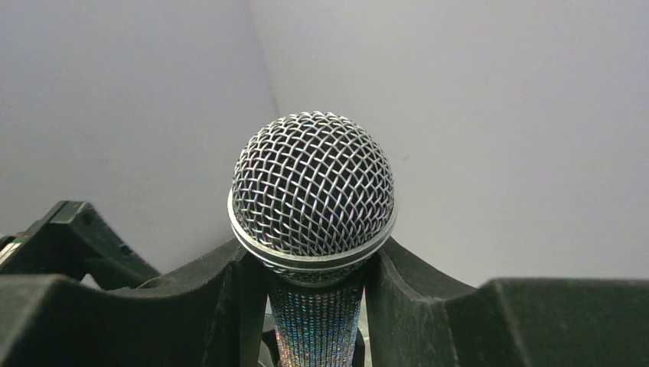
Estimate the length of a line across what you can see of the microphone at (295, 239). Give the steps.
Physical size ≈ 4.2 cm
Edge pixels: (238, 239), (386, 239)
Size in the image = 386 − 238 = 148 px
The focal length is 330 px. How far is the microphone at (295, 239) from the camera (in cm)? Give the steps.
Depth = focal length × physical size / size in the image = 330 × 4.2 / 148 = 9.4 cm
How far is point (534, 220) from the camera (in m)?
0.365
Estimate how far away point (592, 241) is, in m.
0.329
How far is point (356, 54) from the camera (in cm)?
43.4
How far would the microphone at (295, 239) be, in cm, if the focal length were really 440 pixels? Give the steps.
Depth = focal length × physical size / size in the image = 440 × 4.2 / 148 = 12.5 cm
